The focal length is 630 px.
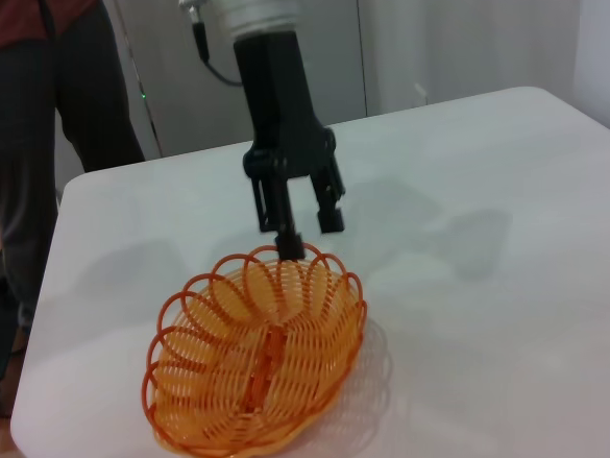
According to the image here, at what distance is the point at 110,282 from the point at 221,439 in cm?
23.7

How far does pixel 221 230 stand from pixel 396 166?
207 millimetres

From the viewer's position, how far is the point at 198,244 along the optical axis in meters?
0.601

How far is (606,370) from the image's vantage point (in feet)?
1.382

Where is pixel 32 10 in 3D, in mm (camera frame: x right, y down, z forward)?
(-471, -378, 1120)

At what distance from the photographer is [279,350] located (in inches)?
17.54

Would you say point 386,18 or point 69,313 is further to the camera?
point 386,18

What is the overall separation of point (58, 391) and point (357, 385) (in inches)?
8.43

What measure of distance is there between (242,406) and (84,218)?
341mm

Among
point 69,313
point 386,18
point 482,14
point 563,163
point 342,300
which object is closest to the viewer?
point 342,300

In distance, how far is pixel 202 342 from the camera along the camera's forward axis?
45.8cm

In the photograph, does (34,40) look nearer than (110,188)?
No

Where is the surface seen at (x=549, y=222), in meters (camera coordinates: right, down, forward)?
(0.221, -0.006, 0.570)

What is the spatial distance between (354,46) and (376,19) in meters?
0.127

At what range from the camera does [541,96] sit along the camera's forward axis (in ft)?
2.641

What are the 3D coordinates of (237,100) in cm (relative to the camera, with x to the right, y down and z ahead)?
(-19.5, -37.0, 183.2)

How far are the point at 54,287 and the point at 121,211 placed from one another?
12.7 cm

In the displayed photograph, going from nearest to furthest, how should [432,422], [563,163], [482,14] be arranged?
[432,422] → [563,163] → [482,14]

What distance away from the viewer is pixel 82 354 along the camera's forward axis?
1.612ft

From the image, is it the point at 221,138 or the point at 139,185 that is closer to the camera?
the point at 139,185

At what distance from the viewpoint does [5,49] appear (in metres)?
1.123

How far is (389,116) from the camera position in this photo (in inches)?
31.62

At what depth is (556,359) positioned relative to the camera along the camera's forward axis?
17.12 inches
